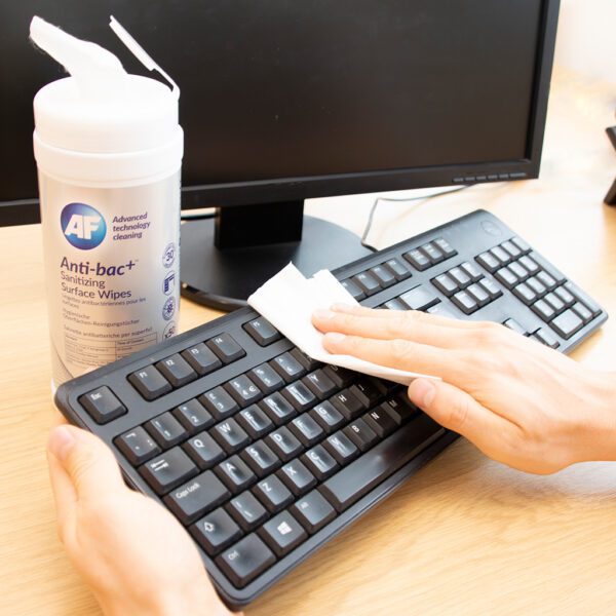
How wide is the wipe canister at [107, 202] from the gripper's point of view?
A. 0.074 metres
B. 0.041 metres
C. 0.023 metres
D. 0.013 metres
A
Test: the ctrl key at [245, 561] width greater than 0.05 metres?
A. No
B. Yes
A
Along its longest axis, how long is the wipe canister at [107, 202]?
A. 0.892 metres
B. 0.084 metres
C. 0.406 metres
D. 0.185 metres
D
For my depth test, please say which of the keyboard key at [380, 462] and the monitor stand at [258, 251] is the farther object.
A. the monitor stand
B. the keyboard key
A
